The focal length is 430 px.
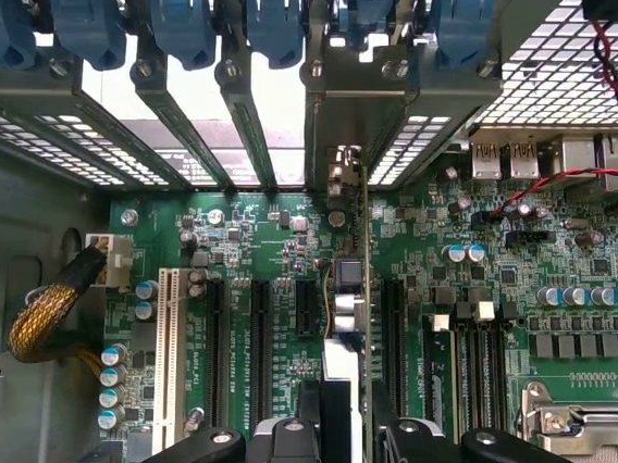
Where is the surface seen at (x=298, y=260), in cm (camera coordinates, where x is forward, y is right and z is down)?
(20.7, -0.5, 1.4)

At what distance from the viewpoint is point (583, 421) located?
193 mm

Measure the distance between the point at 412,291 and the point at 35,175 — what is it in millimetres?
168

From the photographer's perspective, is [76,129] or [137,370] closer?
[76,129]

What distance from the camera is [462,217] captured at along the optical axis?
210 mm

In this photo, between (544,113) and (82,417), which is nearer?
(544,113)

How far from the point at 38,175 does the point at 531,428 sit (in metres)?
0.238

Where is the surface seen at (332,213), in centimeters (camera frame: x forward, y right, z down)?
(21.0, 1.1, -0.9)

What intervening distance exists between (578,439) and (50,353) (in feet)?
0.742

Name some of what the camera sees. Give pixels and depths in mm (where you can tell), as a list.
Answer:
- green motherboard (279, 250): 208 mm
- gpu (345, 295): 144 mm
- braided cable (50, 315)

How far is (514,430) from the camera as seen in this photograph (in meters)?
0.197

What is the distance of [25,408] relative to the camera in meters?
0.157

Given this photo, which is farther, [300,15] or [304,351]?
[304,351]

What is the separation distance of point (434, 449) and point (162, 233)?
15.8 centimetres

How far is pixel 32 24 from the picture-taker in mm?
97

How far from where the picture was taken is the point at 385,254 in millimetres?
208

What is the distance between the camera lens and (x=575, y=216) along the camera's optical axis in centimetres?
21.0

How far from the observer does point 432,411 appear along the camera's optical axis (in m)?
0.198
